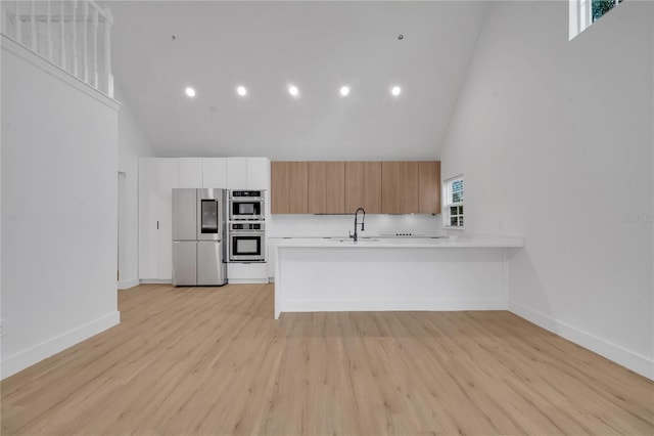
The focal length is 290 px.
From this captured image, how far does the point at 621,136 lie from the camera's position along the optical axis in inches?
87.9

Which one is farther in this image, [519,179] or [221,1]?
[221,1]

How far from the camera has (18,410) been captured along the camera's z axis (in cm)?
174

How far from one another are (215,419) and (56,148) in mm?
2700

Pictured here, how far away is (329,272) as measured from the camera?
3.61m

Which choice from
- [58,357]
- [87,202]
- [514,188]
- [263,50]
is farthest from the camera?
[263,50]

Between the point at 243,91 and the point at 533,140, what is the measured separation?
171 inches

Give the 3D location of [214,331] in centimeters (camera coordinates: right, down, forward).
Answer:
(-116, 116, 302)

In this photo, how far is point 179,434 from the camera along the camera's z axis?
1506 millimetres

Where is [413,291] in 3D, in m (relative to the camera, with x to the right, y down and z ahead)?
(1.07, 0.91, 3.65)

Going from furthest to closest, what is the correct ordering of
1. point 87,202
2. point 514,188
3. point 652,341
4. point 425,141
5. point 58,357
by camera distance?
point 425,141 → point 514,188 → point 87,202 → point 58,357 → point 652,341

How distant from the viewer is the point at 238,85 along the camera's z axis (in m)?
5.01

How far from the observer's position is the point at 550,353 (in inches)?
96.1

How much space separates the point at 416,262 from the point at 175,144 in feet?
16.7

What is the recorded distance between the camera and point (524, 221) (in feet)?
10.9

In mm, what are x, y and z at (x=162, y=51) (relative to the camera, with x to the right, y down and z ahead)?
(-2562, -2594, 4598)

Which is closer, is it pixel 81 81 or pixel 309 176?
pixel 81 81

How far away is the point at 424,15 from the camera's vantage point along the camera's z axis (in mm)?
4176

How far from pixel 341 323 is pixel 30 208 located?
2963 mm

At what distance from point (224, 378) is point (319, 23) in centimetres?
455

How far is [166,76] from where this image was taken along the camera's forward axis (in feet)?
16.0

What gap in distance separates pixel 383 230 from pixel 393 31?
3.52 meters

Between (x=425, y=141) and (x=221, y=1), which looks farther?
(x=425, y=141)
